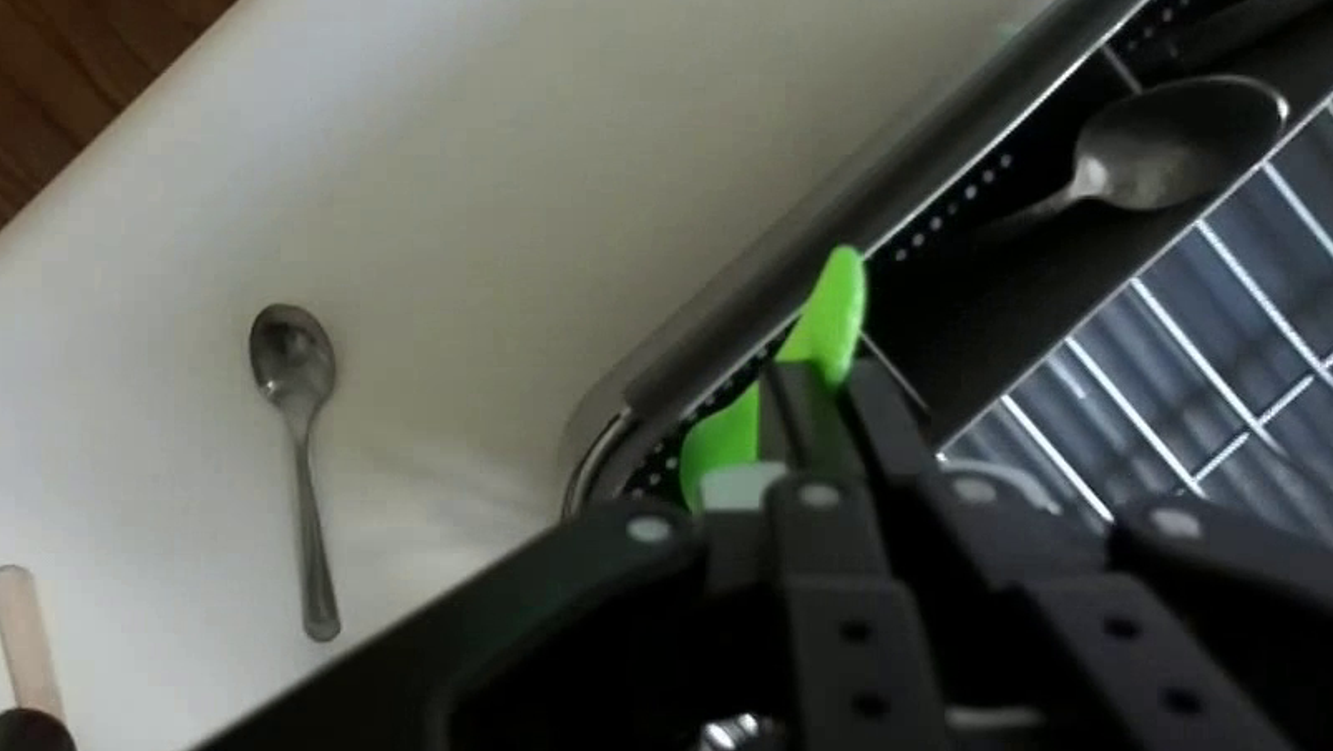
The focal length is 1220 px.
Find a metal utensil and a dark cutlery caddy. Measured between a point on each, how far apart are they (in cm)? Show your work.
Metal utensil: pixel (1171, 145), depth ≈ 31.2 cm
Dark cutlery caddy: pixel (971, 311), depth ≈ 34.2 cm
Difference across the image ≈ 6.0 cm
Depth difference = 34.2 - 31.2 = 3.0 cm
Straight-line distance = √(difference across the image² + depth difference²) = √(6.0² + 3.0²) = 6.7 cm
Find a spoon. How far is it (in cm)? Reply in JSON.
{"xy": [286, 344], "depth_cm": 43.9}
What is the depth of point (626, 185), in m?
0.46
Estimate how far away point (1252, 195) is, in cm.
42.8
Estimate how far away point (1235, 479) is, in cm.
43.5
